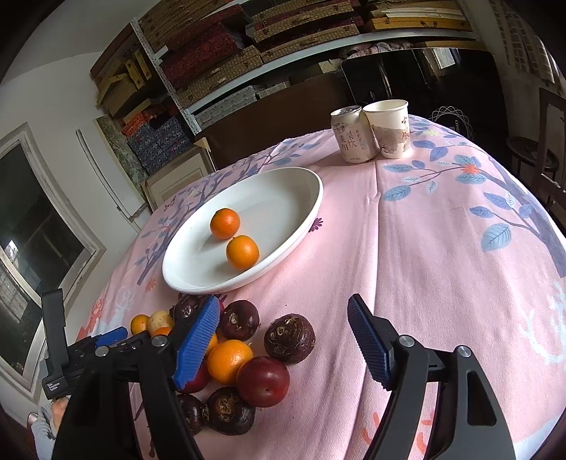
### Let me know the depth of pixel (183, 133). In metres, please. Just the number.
1.191

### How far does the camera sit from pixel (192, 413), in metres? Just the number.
0.123

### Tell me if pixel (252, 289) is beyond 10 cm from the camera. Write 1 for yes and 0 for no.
1

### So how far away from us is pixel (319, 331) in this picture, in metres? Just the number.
0.163

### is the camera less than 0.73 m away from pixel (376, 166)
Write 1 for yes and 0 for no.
1

